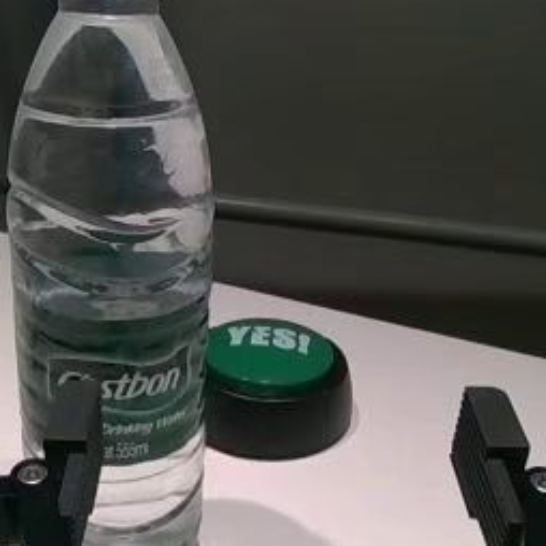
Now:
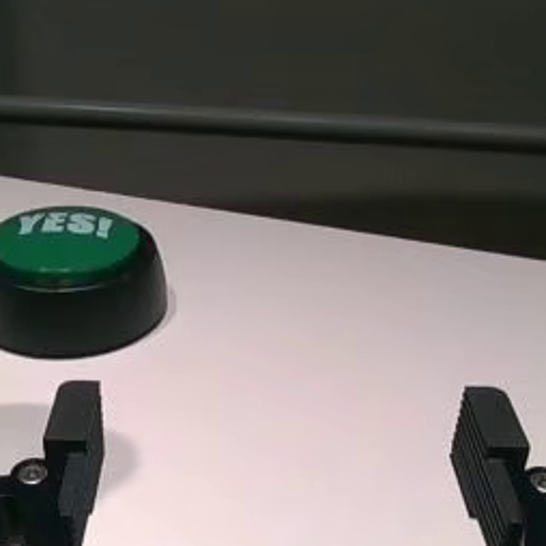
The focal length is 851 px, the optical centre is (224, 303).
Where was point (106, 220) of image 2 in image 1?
[305, 337]
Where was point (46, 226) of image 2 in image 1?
[253, 339]
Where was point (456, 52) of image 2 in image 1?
out of view
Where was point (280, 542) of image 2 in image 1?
out of view
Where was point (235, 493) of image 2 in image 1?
out of view
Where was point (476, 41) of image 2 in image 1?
out of view
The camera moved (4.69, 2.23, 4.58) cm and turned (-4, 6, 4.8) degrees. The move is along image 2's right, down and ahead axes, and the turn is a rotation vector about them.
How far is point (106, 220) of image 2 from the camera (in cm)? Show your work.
Same point in image 1: (305, 337)
Lens distortion: small
Without the rotation = (305, 337) rotated by (4, -6, -4.8) degrees = (216, 274)
Disparity in x = 216 - 106 = 110 px
Pixels from centre = 216 - 224 = -8 px
Depth = (focal length * move right - pixels from centre * move ahead) / disparity = (851 * 4.69 - (-8) * 4.58) / 110 = (3991.19 - (-36.64)) / 110 = 4027.83 / 110 = 36.6 cm
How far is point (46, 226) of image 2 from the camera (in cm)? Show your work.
Same point in image 1: (253, 339)
Lens distortion: small
Without the rotation = (253, 339) rotated by (4, -6, -4.8) degrees = (164, 281)
Disparity in x = 164 - 46 = 118 px
Pixels from centre = 164 - 224 = -60 px
Depth = (focal length * move right - pixels from centre * move ahead) / disparity = (851 * 4.69 - (-60) * 4.58) / 118 = (3991.19 - (-274.8)) / 118 = 4265.99 / 118 = 36.2 cm
